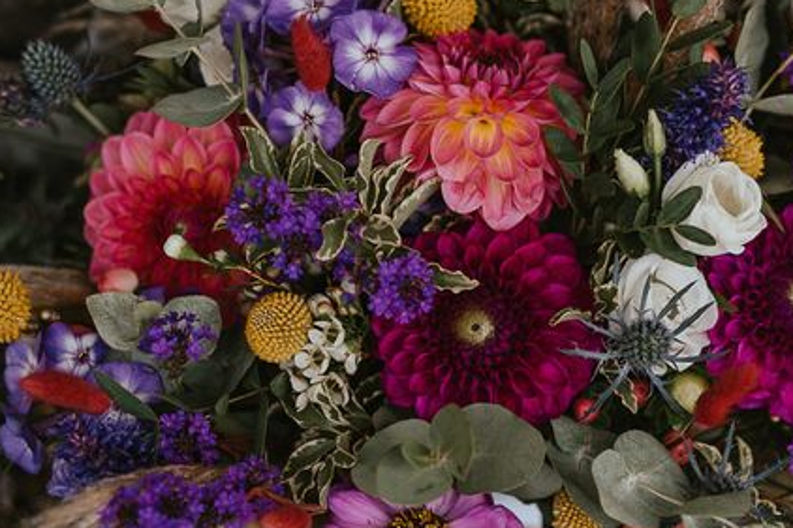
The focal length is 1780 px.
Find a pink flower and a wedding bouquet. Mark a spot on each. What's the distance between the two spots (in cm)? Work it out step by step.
Pink flower: at (493, 327), depth ≈ 63.2 cm
Wedding bouquet: at (544, 262), depth ≈ 63.8 cm
Offset in the image plane ≈ 2.9 cm
Depth offset = 63.8 - 63.2 = 0.6 cm
Total distance = √(offset in the image plane² + depth offset²) = √(2.9² + 0.6²) = 3.0 cm
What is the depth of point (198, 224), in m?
0.667
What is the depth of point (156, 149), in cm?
67.0
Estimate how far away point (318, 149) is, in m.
0.644
